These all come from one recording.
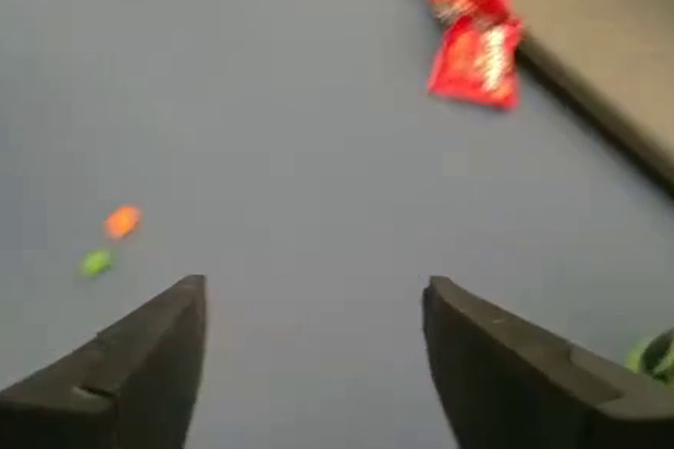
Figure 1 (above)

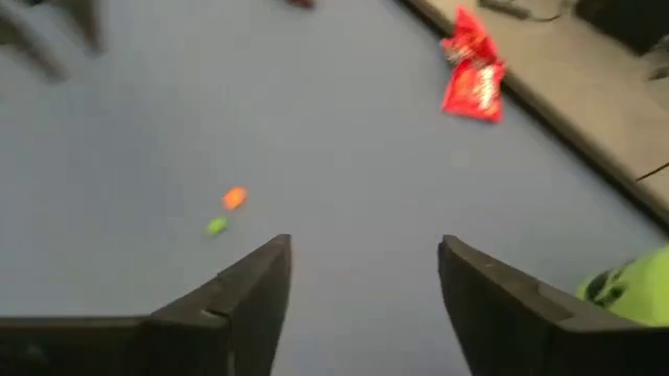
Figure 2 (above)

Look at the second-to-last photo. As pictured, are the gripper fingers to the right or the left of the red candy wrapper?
left
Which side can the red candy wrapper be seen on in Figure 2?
right
